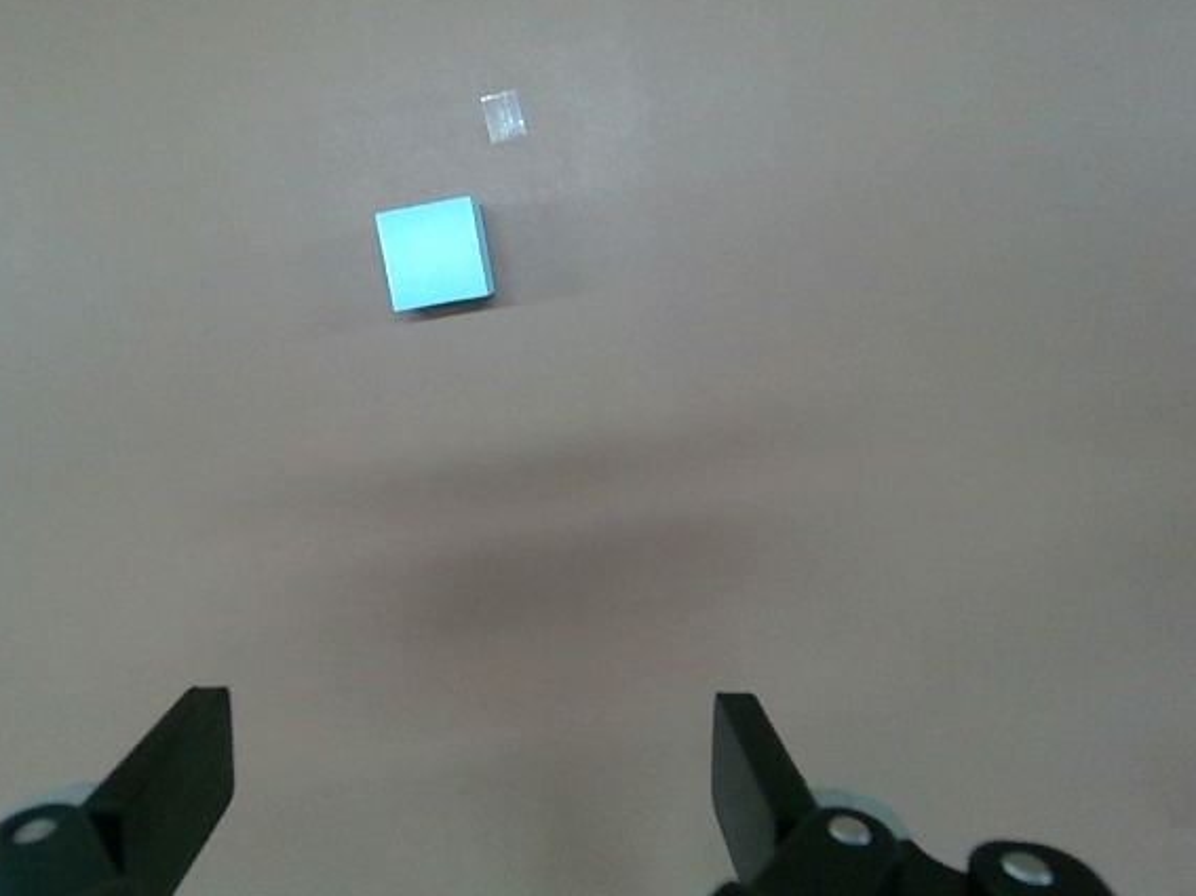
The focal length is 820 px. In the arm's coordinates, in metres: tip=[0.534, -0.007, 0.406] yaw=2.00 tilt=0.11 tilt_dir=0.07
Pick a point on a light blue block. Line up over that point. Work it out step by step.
Light blue block: at (433, 247)
Going straight down, the gripper lands at: (535, 376)
Offset right in the image ≈ -0.061 m
Offset up in the image ≈ 0.090 m
Image right, in the arm's axes = (cos(yaw), sin(yaw)) = (cos(2.00), sin(2.00)) = (-0.416, 0.909)
Image up, in the arm's axes = (-sin(yaw), cos(yaw)) = (-0.909, -0.416)
Move = offset right · image right + offset up · image up = -0.061 · (-0.416, 0.909) + 0.090 · (-0.909, -0.416) = (-0.056, -0.093) m
Target = tip + move = (0.534, -0.007) + (-0.056, -0.093) = (0.478, -0.100) m
Length of the move = √((-0.056)² + (-0.093)²) = 0.109 m
Already lined up (within 0.02 m)? 0.109 ≥ 0.02, so no
